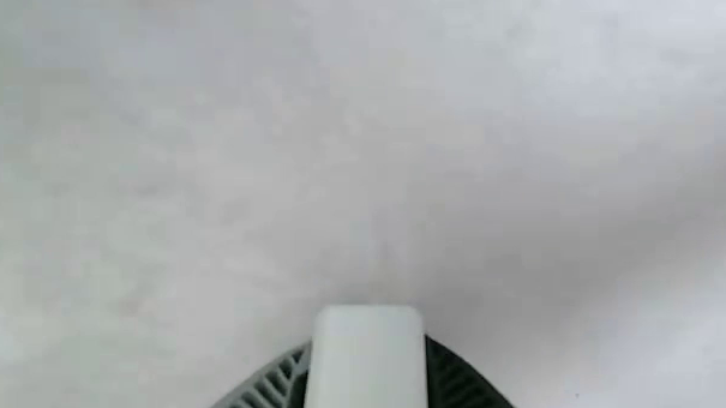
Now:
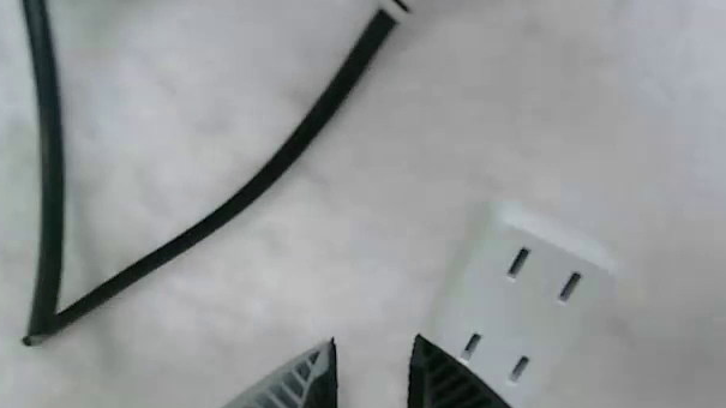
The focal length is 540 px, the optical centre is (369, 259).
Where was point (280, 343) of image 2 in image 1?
[26, 397]
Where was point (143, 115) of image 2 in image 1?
out of view
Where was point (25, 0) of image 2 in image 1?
out of view
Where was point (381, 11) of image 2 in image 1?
out of view
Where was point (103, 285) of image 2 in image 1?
out of view
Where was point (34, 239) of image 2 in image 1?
out of view
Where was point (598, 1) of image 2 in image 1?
out of view
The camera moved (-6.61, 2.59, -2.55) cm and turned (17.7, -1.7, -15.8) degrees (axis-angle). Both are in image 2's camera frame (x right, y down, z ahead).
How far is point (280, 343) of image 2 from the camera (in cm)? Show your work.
Same point in image 1: (26, 397)
Lens distortion: small
With the camera's turn undone = (26, 397) rotated by (-17.7, 1.7, 15.8) degrees = (-37, 476)
Shift in x = -37 - 280 = -317 px
Pixels from centre = -37 - 369 = -406 px
Depth = (focal length * move right - pixels from centre * move ahead) / shift = (540 * (-6.61) - (-406) * (-2.55)) / (-317) = (-3569.4 - 1035.3) / (-317) = -4604.7 / (-317) = 14.5 cm
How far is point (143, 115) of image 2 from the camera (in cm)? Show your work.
Same point in image 1: out of view, so can't triangulate
Estimated depth ~ 13.6 cm
